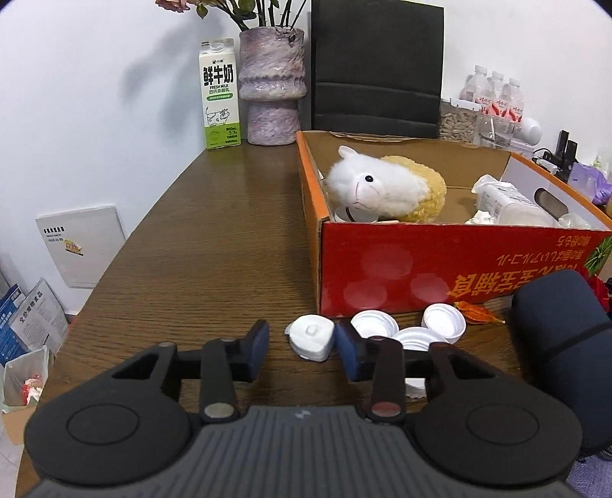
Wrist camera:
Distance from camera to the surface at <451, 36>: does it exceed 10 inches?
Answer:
yes
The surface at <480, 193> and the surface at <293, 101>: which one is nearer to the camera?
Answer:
the surface at <480, 193>
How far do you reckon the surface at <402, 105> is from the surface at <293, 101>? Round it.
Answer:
8 inches
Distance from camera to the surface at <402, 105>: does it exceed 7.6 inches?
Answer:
yes
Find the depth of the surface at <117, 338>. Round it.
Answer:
6 inches
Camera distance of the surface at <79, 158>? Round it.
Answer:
24 inches
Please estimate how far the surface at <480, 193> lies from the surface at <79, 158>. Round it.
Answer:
37 inches
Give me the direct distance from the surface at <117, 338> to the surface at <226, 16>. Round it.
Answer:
26 inches
